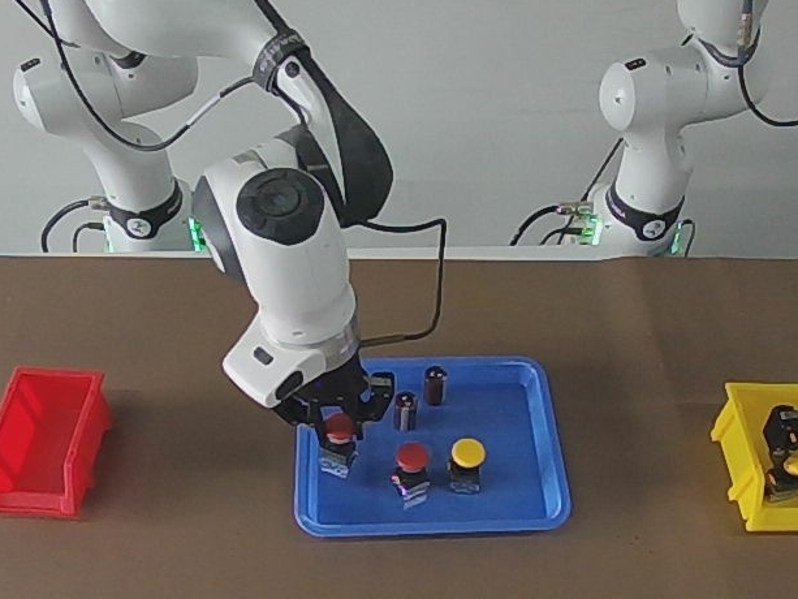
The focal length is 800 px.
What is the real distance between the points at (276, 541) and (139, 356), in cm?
35.7
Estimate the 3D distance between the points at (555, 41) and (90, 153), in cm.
96.9
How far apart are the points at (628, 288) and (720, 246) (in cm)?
106.0
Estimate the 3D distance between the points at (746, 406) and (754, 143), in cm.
111.6
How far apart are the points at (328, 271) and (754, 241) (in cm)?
180.2
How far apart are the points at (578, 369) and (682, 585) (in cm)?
33.3
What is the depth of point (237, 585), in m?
0.93
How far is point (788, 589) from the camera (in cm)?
93.5
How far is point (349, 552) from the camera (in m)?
0.95
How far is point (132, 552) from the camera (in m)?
0.95
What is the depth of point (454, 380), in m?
1.10
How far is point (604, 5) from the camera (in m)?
1.56
